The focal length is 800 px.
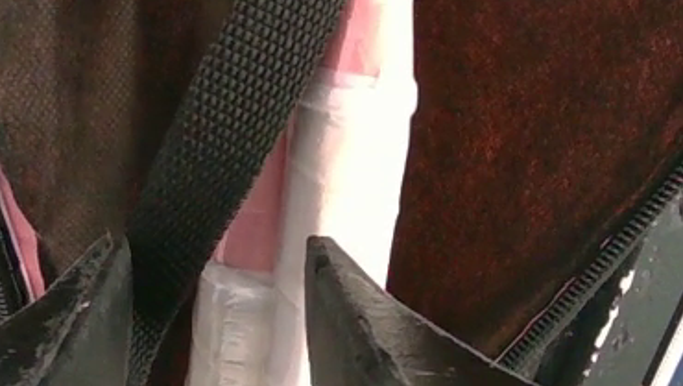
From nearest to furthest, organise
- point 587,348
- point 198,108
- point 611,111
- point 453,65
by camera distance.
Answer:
point 198,108, point 611,111, point 453,65, point 587,348

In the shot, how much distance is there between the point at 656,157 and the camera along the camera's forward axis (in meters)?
0.172

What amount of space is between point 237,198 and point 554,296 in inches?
3.26

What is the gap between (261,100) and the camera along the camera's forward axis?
0.432 feet

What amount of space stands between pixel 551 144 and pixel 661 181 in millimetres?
27

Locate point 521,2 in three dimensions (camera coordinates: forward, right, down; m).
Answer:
(0.192, 0.041, -0.045)

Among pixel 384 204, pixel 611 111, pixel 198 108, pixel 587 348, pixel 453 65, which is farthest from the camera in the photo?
pixel 587 348

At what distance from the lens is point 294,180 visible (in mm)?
151

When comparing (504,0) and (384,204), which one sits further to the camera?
(504,0)

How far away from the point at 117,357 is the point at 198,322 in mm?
49

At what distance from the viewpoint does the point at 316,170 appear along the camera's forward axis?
0.149 meters

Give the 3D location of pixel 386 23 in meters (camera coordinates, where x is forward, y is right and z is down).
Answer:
(0.143, 0.008, -0.030)

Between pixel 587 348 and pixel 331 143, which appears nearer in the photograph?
pixel 331 143

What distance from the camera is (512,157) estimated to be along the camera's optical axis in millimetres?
195

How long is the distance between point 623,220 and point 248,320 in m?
0.081

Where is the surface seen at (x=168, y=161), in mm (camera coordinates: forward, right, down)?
(132, -29, -5)

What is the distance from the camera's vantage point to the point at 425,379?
0.085m

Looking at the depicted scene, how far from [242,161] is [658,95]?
3.59 inches

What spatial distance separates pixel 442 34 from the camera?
0.662 feet

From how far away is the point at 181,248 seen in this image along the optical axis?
0.454 feet

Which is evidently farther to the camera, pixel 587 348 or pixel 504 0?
pixel 587 348

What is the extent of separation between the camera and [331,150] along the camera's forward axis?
0.147 metres

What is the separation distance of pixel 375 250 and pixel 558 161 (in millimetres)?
54
